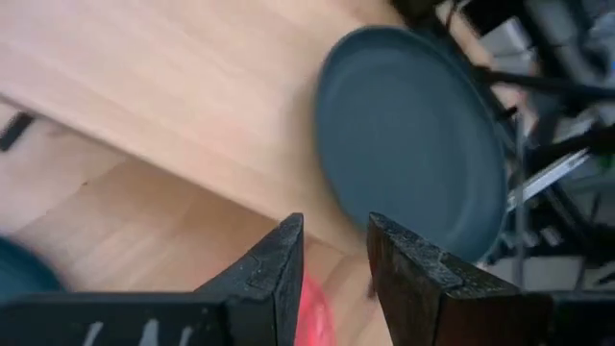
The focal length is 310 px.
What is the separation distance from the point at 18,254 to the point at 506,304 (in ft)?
0.996

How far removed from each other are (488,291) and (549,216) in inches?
28.94

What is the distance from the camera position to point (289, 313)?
74 millimetres

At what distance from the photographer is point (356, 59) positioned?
233 mm

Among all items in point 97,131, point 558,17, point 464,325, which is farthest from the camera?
point 558,17

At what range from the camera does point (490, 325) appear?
0.045 meters

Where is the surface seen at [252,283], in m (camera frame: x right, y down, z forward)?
(-0.011, 0.021, 0.061)

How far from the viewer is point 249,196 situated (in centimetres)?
18.9

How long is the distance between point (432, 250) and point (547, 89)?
56.8 cm

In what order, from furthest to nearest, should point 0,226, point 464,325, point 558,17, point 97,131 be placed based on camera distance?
point 558,17, point 0,226, point 97,131, point 464,325

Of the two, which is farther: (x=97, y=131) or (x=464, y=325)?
(x=97, y=131)

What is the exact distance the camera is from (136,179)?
11.59 inches

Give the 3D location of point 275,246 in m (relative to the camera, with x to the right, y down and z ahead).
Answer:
(-0.009, 0.018, 0.078)

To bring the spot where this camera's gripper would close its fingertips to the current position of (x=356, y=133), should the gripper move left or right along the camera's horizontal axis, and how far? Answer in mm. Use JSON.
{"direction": "right", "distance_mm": 24}

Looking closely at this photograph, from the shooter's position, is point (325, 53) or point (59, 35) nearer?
point (59, 35)

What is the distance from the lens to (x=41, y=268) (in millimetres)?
227

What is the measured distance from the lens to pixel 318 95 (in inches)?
7.75

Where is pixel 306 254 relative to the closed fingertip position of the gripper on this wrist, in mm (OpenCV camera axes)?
(-15, 70, 246)

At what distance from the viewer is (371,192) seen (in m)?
0.217

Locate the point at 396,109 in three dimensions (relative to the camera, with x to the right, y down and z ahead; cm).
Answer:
(7.0, -5.5, 25.4)

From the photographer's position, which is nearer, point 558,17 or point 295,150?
point 295,150

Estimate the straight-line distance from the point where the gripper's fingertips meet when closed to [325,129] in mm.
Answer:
107

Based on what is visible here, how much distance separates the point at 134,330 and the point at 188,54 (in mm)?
192

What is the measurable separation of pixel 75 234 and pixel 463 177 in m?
0.337

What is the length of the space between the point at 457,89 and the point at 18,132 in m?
0.383

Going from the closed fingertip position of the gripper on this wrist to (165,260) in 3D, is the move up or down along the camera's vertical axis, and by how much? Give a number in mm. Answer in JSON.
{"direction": "down", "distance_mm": 60}

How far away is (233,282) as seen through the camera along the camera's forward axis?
61 mm
